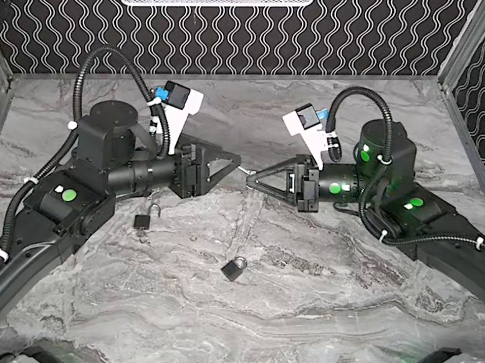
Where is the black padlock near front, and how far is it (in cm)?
(140, 221), 95.9 cm
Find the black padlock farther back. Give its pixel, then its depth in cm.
(232, 269), 89.7 cm
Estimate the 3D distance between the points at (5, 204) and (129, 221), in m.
0.27
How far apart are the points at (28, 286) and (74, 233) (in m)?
0.07
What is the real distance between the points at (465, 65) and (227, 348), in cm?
91.0
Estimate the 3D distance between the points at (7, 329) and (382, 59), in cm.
105.8
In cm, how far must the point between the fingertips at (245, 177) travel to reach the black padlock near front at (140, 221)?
34.7
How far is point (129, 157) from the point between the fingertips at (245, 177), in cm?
20.3
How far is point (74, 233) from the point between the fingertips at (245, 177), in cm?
27.8
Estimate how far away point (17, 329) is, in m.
0.84
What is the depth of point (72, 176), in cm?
57.2
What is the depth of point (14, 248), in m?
0.48
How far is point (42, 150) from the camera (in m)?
1.07
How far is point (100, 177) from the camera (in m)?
0.54
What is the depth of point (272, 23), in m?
1.14
